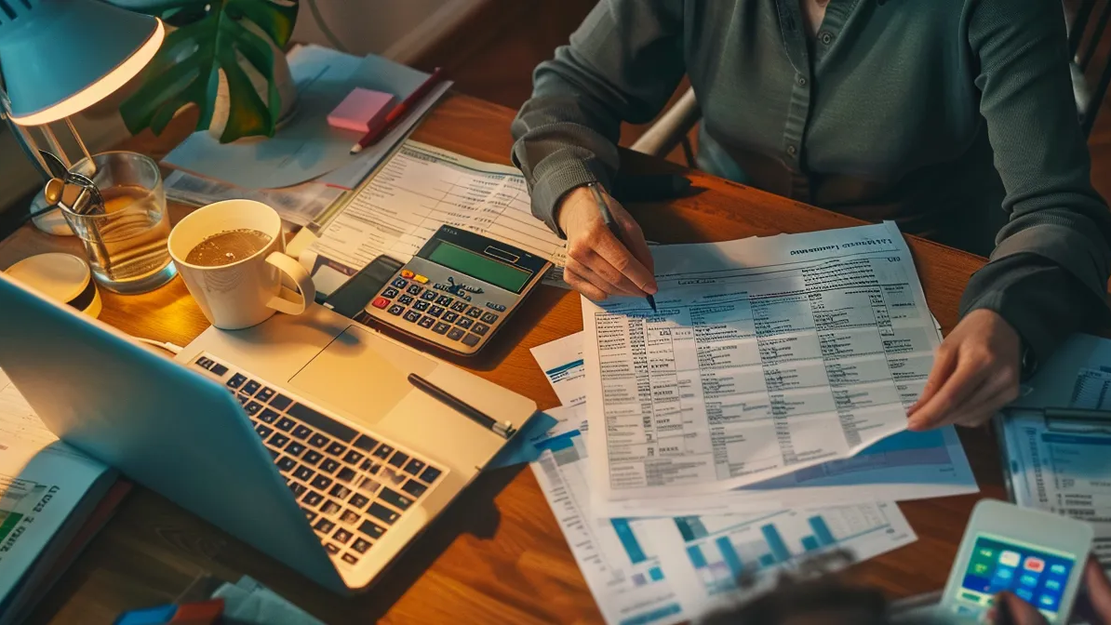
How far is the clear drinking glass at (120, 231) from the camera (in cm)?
105.7
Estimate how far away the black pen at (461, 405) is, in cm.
90.1
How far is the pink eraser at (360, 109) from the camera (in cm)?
123.4
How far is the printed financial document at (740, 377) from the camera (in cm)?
92.7
